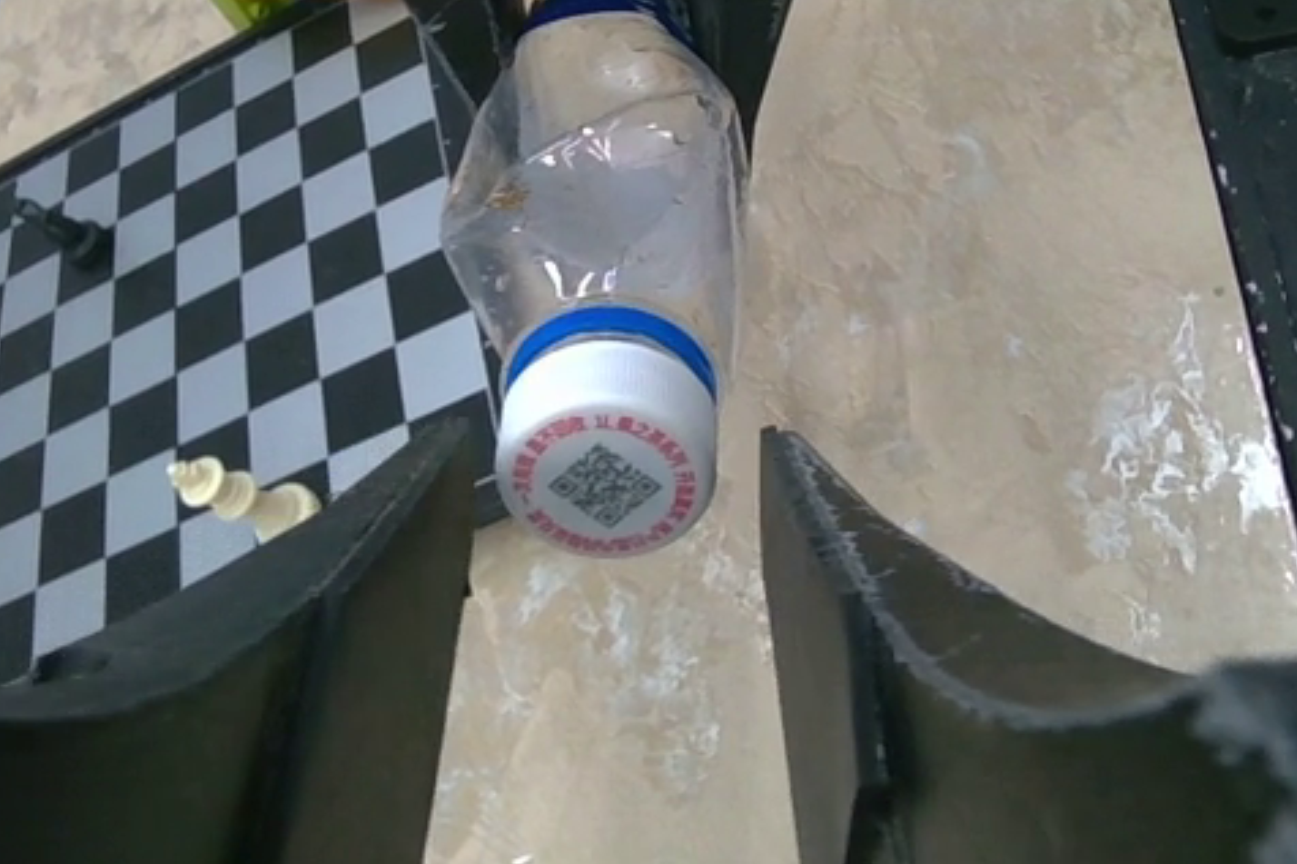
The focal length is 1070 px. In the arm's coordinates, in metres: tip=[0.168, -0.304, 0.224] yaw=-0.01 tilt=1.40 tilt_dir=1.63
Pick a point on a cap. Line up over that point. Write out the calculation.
Cap: at (608, 418)
Spot straight below the gripper: (612, 459)
Offset right in the picture ≈ 0.007 m
Offset up in the picture ≈ -0.002 m
Picture right, in the arm's axes = (cos(yaw), sin(yaw)) = (cos(-0.01), sin(-0.01)) = (1.000, -0.010)
Picture up, in the arm's axes = (-sin(yaw), cos(yaw)) = (0.010, 1.000)
Move = offset right × picture right + offset up × picture up = 0.007 × (1.000, -0.010) + (-0.002) × (0.010, 1.000) = (0.007, -0.002) m
New position = tip + move = (0.168, -0.304) + (0.007, -0.002) = (0.175, -0.306) m
Distance to move = √(0.007² + (-0.002)²) = 0.007 m
Lined up to begin with (within 0.02 m)? 0.007 < 0.02, so yes
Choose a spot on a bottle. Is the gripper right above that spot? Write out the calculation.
Bottle: at (595, 194)
Spot straight below the gripper: (612, 459)
Offset right in the picture ≈ -0.001 m
Offset up in the picture ≈ 0.042 m
Picture right, in the arm's axes = (cos(yaw), sin(yaw)) = (cos(-0.01), sin(-0.01)) = (1.000, -0.010)
Picture up, in the arm's axes = (-sin(yaw), cos(yaw)) = (0.010, 1.000)
Move = offset right × picture right + offset up × picture up = -0.001 × (1.000, -0.010) + 0.042 × (0.010, 1.000) = (-0.001, 0.042) m
New position = tip + move = (0.168, -0.304) + (-0.001, 0.042) = (0.167, -0.262) m
Distance to move = √((-0.001)² + 0.042²) = 0.042 m
Lined up (within 0.02 m)? 0.042 ≥ 0.02, so no
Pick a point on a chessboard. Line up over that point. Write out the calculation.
Chessboard: at (276, 328)
Spot straight below the gripper: (612, 459)
Offset right in the picture ≈ -0.244 m
Offset up in the picture ≈ 0.164 m
Picture right, in the arm's axes = (cos(yaw), sin(yaw)) = (cos(-0.01), sin(-0.01)) = (1.000, -0.010)
Picture up, in the arm's axes = (-sin(yaw), cos(yaw)) = (0.010, 1.000)
Move = offset right × picture right + offset up × picture up = -0.244 × (1.000, -0.010) + 0.164 × (0.010, 1.000) = (-0.242, 0.166) m
New position = tip + move = (0.168, -0.304) + (-0.242, 0.166) = (-0.074, -0.138) m
Distance to move = √((-0.242)² + 0.166²) = 0.293 m
Lined up to begin with (within 0.02 m)? 0.293 ≥ 0.02, so no
